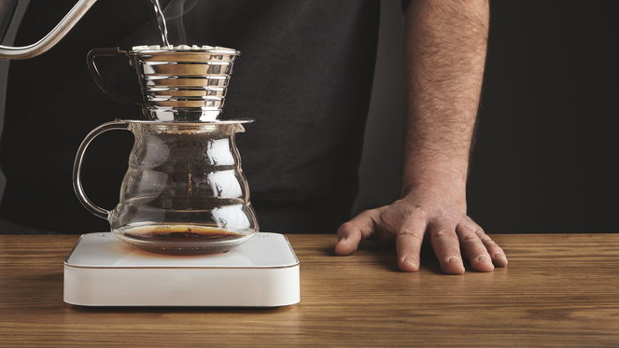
Input: Actual length of the scale platform, please. Reply in plain English.
Output: 146 mm or so.
Input: distance from camera to the scale platform? Reply in plain English.
Output: Estimated at 668 mm.
